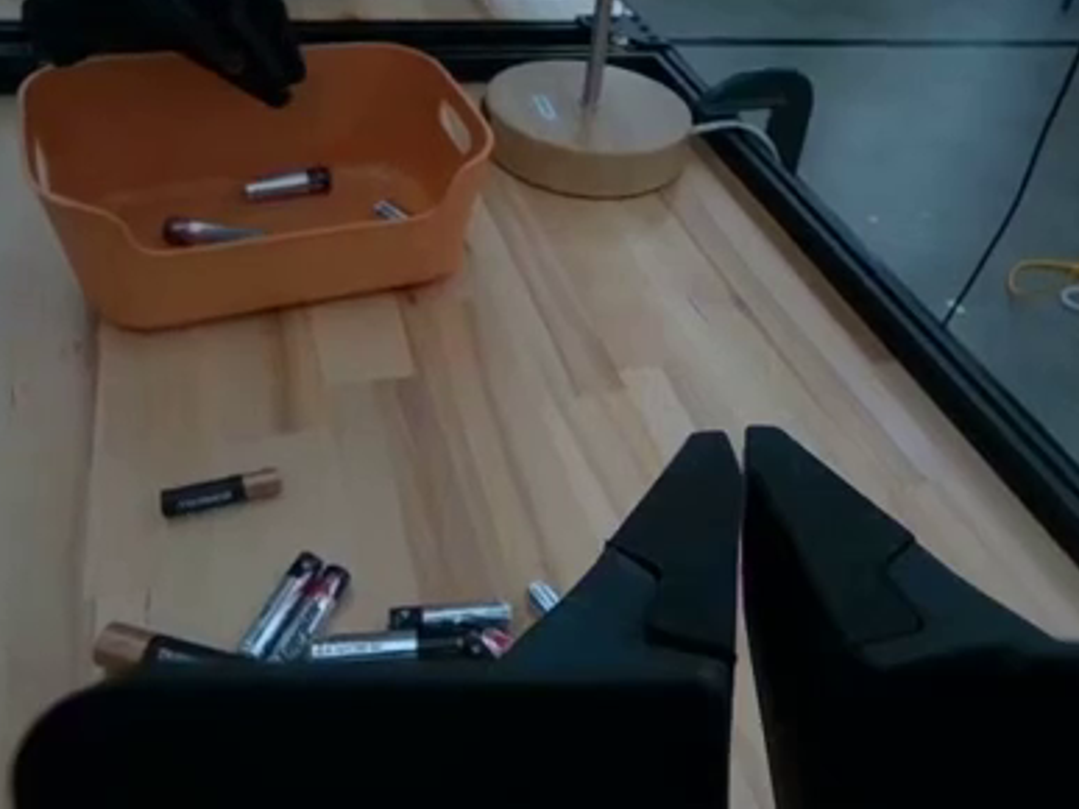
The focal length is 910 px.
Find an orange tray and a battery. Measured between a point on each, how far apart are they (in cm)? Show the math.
Orange tray: at (151, 140), depth ≈ 48.5 cm
Battery: at (447, 615), depth ≈ 32.3 cm
Difference across the image ≈ 27.7 cm
Depth difference = 48.5 - 32.3 = 16.2 cm
Straight-line distance = √(difference across the image² + depth difference²) = √(27.7² + 16.2²) = 32.1 cm
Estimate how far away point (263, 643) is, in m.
0.305
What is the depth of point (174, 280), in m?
0.399
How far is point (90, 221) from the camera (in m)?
0.365
